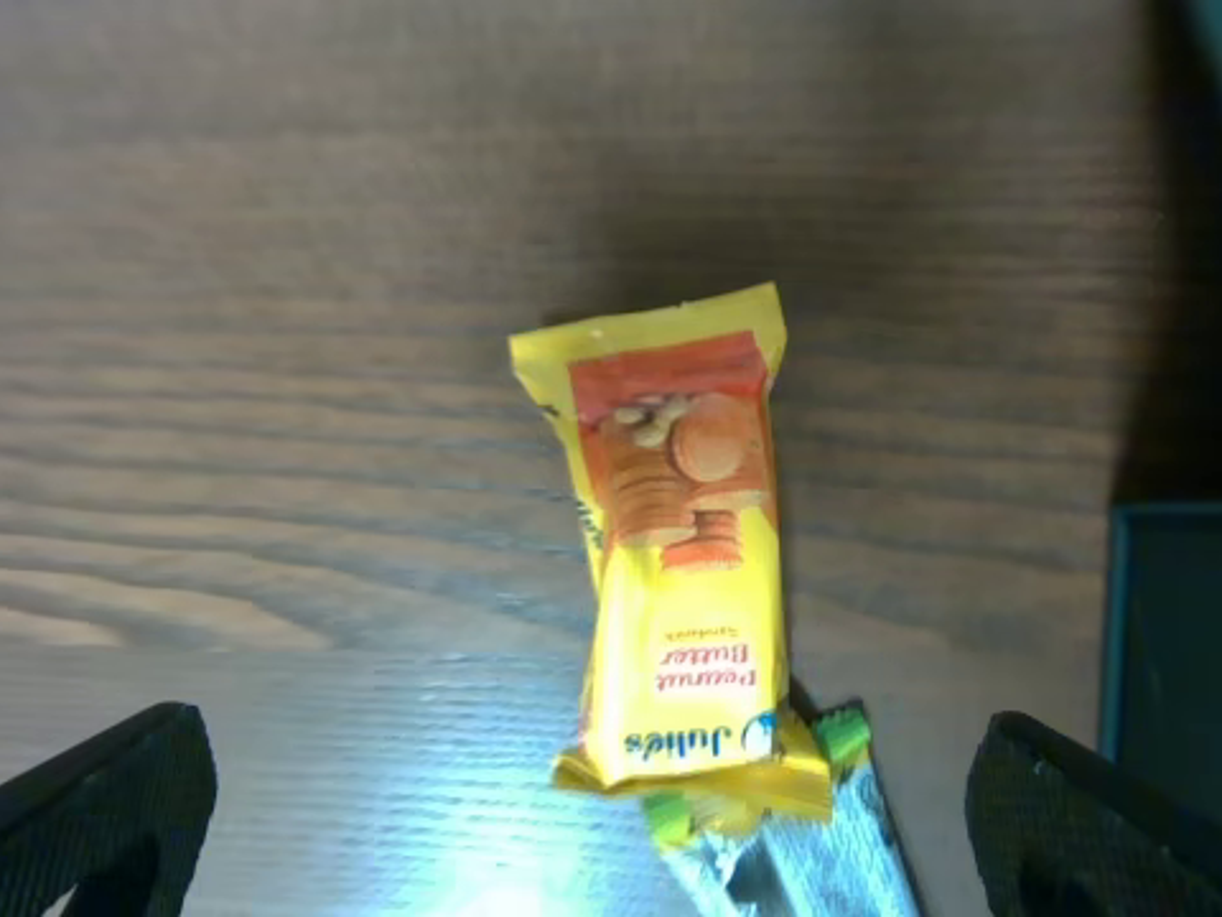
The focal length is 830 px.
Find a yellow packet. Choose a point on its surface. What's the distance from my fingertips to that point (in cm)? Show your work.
Where the fingertips would meet: pixel (576, 751), depth ≈ 9.5 cm
Yellow packet: pixel (647, 380), depth ≈ 19.0 cm
Forward = object depth - fingertip depth = 19.0 - 9.5 = 9.5 cm
Right of the fingertips ≈ 1.5 cm
Down from the fingertips ≈ -5.2 cm
Straight-line distance = √(forward² + right² + down²) = √(9.5² + 1.5² + (-5.2)²) = 10.9 cm
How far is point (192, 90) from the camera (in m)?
0.236
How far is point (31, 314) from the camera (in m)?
0.238
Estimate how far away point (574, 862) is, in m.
0.212
